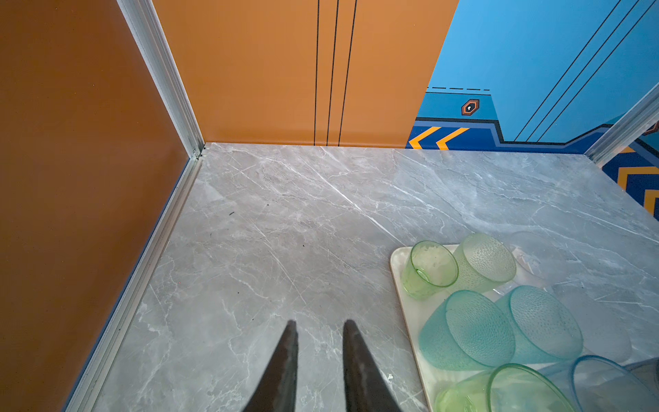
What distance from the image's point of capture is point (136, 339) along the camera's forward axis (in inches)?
13.86

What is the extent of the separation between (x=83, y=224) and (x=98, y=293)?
107 mm

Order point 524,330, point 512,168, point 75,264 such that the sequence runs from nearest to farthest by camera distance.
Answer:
1. point 524,330
2. point 75,264
3. point 512,168

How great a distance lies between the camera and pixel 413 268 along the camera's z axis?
355mm

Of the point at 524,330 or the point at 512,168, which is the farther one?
the point at 512,168

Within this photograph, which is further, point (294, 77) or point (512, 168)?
point (512, 168)

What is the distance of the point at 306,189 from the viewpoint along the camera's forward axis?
55.6 centimetres

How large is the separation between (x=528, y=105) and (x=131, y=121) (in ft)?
3.072

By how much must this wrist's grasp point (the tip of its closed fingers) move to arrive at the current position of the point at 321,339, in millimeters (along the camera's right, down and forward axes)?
(1, 151, 268)

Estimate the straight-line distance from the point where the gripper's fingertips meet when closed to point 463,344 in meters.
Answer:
0.251

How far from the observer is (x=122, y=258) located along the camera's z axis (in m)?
0.416

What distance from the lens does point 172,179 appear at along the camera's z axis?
0.575 metres

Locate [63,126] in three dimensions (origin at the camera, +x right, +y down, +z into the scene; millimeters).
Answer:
(-355, -97, 318)

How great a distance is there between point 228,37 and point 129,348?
0.560 meters

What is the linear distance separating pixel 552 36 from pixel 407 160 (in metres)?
0.379

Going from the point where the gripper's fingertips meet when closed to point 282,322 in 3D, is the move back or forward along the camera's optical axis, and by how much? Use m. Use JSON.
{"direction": "forward", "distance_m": 0.280}

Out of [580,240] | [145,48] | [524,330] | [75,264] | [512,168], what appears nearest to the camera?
[524,330]

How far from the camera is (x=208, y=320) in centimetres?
37.2

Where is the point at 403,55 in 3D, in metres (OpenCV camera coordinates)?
(0.186, -0.310, 0.523)

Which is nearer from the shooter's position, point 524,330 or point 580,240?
point 524,330

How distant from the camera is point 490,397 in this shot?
0.695 ft

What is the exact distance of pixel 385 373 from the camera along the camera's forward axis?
338 millimetres

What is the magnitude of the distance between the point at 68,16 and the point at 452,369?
2.274 ft

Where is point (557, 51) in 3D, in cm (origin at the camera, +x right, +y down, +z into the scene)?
(54.0, -32.1, 52.7)

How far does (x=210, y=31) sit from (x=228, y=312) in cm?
52.2

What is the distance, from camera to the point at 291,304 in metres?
0.392

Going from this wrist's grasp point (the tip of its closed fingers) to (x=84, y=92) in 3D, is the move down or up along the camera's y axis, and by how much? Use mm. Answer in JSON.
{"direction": "up", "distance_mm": 205}
